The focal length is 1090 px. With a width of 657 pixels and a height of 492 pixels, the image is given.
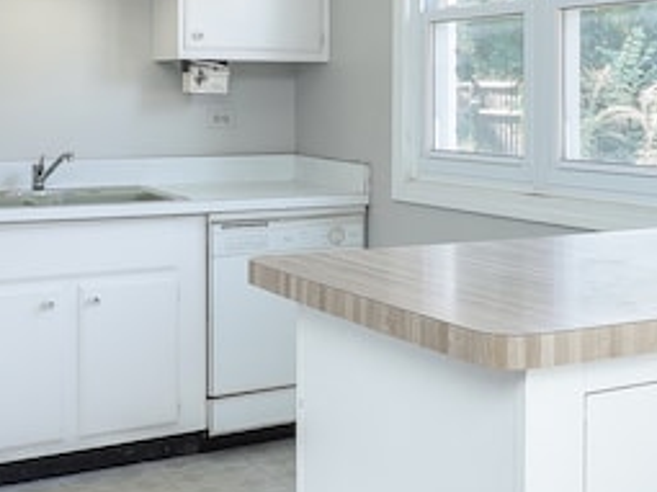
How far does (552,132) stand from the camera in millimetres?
3220

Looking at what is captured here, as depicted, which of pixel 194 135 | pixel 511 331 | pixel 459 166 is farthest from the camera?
pixel 194 135

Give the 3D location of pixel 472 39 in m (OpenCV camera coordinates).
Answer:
(0.50, -0.71, 3.66)

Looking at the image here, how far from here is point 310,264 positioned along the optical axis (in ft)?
5.92

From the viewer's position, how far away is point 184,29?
4.16 m

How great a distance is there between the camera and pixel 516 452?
1.30m

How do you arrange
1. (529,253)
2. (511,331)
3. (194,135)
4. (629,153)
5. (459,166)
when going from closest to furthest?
(511,331)
(529,253)
(629,153)
(459,166)
(194,135)

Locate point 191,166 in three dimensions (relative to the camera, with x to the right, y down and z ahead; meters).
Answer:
(-0.56, -0.33, 4.54)

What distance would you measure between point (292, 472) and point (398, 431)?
2.38 m

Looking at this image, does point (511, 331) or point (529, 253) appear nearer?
point (511, 331)

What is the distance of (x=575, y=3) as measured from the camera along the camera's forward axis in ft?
10.1

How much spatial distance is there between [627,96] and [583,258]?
1257 millimetres

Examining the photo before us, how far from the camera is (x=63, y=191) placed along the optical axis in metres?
4.26

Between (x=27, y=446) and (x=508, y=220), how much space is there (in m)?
1.77

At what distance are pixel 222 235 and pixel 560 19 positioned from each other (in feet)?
4.95

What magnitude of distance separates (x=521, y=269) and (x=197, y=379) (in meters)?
2.46

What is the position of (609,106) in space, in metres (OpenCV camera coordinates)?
(0.81, -0.40, 3.04)

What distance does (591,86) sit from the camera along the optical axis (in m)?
3.11

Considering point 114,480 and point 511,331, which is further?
point 114,480

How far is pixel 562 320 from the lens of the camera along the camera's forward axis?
133 centimetres

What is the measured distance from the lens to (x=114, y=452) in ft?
13.1

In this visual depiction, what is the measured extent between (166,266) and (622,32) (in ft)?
6.03

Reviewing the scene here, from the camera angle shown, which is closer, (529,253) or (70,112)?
(529,253)
